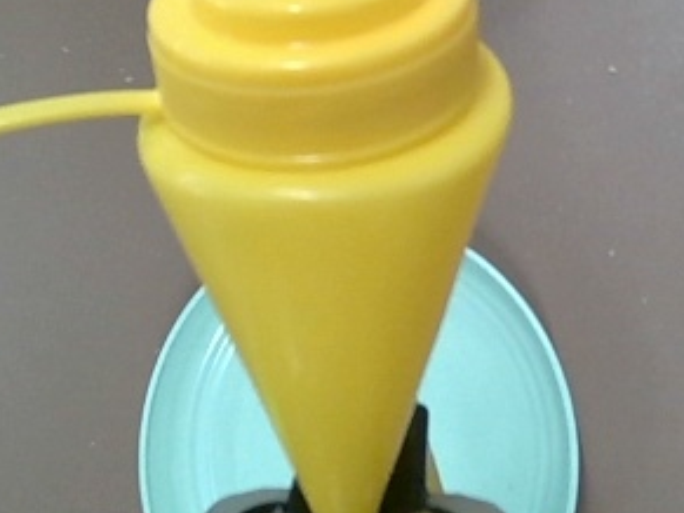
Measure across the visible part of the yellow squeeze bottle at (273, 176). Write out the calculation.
Real size: about 4.0 cm
Edge pixels: (140, 143), (470, 226)
Apparent size = sqrt((470 - 140)^2 + (226 - 143)^2) = 340 px
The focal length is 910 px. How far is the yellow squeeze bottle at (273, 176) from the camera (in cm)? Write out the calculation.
Distance from the camera = focal length * real size / apparent size = 910 * 4.0 / 340 = 10.7 cm
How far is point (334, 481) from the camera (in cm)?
12.0
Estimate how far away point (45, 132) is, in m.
0.50
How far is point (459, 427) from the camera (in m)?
0.39
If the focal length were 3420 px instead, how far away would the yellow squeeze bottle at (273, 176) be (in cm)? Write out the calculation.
Distance from the camera = focal length * real size / apparent size = 3420 * 4.0 / 340 = 40.2 cm
